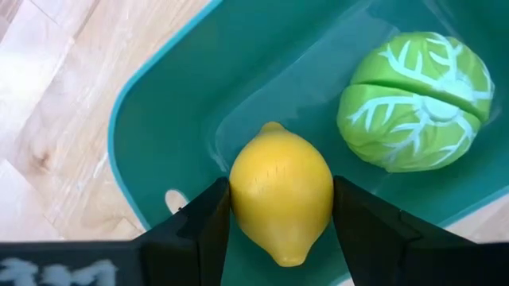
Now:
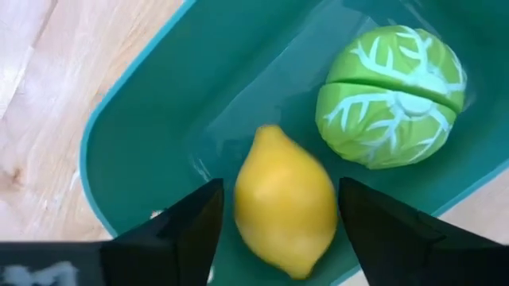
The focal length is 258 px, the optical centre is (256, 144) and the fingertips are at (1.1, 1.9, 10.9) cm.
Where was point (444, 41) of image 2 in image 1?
[473, 50]
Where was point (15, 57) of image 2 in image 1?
[56, 48]
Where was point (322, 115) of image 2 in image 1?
[345, 115]
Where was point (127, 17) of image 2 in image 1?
[166, 16]
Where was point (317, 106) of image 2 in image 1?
[340, 106]
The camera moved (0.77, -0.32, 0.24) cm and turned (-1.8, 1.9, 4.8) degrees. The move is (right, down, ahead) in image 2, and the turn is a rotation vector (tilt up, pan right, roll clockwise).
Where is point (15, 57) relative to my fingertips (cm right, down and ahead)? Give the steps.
In image 1: (56, 48)
Lens distortion: small
Without the rotation = (56, 48) rotated by (1.8, -1.9, -4.8) degrees = (31, 54)
Shift in x = 31 − 15 = 16 px
Pixels from centre = 31 − 256 = -225 px
Depth = (focal length × move right − pixels from centre × move ahead) ÷ shift = (258 × 0.77 − (-225) × 0.24) ÷ 16 = (198.66 − (-54)) ÷ 16 = 252.66 ÷ 16 = 15.8 cm
Right of the camera ≈ -15.0 cm
Down from the camera ≈ -5.4 cm
From the fingertips = (right, down, depth) − fingertips = (-15.0, -5.4, 15.8) − (1.1, 1.9, 10.9) = (-16.1, -7.3, 4.9) cm
Would the fingertips close on that exact spot? no
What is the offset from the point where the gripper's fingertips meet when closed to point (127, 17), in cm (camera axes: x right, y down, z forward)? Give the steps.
In image 1: (166, 16)
Lens distortion: small
Without the rotation = (166, 16) rotated by (1.8, -1.9, -4.8) degrees = (144, 13)
Shift in x = 144 − 127 = 17 px
Pixels from centre = 144 − 256 = -112 px
Depth = (focal length × move right − pixels from centre × move ahead) ÷ shift = (258 × 0.77 − (-112) × 0.24) ÷ 17 = (198.66 − (-26.88)) ÷ 17 = 225.54 ÷ 17 = 13.3 cm
Right of the camera = (x − centre x) × depth ÷ focal length = (127 − 256) × 13.3 ÷ 258 = -6.7 cm
Down from the camera = (y − centre y) × depth ÷ focal length = (17 − 144) × 13.3 ÷ 258 = -6.5 cm
From the fingertips = (right, down, depth) − fingertips = (-6.7, -6.5, 13.3) − (1.1, 1.9, 10.9) = (-7.8, -8.4, 2.4) cm
Would the fingertips close on that exact spot? no
